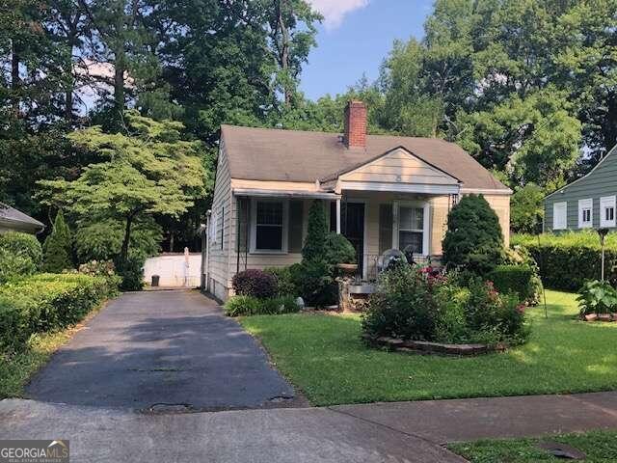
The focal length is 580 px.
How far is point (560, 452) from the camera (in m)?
4.727
